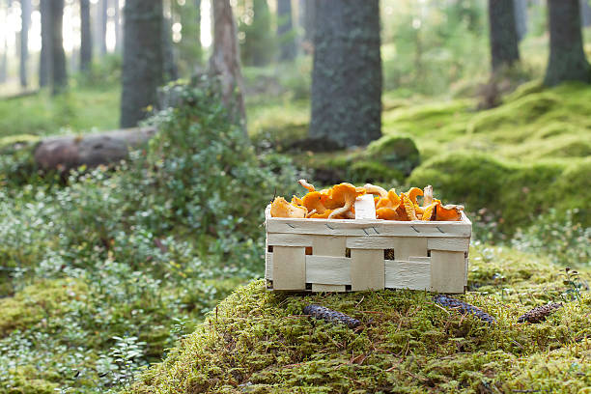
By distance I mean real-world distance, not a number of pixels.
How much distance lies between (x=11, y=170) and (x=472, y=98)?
8.87 meters

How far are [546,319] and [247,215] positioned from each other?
3.29 metres

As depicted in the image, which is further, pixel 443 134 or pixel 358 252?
pixel 443 134

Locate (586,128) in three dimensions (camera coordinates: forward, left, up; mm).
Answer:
(7551, -4164, 974)

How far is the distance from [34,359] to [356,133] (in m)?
5.44

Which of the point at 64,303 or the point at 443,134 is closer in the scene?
the point at 64,303

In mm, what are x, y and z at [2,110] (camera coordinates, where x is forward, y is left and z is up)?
(16156, 8969, 2645)

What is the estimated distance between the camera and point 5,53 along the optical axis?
59.1m

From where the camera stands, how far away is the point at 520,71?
10922mm

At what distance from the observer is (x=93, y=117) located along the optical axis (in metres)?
15.1

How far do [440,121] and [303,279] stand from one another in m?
7.83

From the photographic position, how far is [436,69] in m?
16.2

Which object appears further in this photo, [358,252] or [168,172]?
[168,172]

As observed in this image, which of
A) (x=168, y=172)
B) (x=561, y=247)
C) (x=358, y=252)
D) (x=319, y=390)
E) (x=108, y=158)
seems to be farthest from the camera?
(x=108, y=158)

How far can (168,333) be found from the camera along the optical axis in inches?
134

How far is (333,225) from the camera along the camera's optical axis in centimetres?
228

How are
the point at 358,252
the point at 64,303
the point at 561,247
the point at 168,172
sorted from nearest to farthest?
the point at 358,252 < the point at 64,303 < the point at 561,247 < the point at 168,172

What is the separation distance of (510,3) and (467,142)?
5412mm

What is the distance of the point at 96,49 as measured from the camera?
188ft

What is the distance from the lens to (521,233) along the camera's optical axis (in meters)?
5.26

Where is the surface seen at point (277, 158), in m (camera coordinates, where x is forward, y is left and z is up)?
(5.67, 0.19, 0.41)

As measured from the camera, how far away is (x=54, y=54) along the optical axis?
18656 mm

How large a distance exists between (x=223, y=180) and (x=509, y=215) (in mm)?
3041
